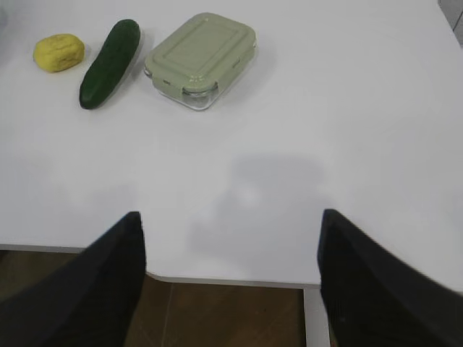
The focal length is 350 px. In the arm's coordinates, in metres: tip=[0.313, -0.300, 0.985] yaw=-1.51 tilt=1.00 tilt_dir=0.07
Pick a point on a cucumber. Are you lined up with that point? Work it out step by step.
Cucumber: at (108, 68)
Where the gripper would land if it went straight down: (232, 330)
Gap right in the image ~ -0.152 m
Gap up in the image ~ 0.310 m
Image right, in the arm's axes = (cos(yaw), sin(yaw)) = (cos(-1.51), sin(-1.51)) = (0.061, -0.998)
Image up, in the arm's axes = (-sin(yaw), cos(yaw)) = (0.998, 0.061)
Move = gap right * image right + gap up * image up = -0.152 * (0.061, -0.998) + 0.310 * (0.998, 0.061) = (0.300, 0.171) m
New position = tip + move = (0.313, -0.300) + (0.300, 0.171) = (0.613, -0.129) m
Length of the move = sqrt(0.300**2 + 0.171**2) = 0.345 m
Lined up (within 0.02 m)? 0.345 >= 0.02, so no
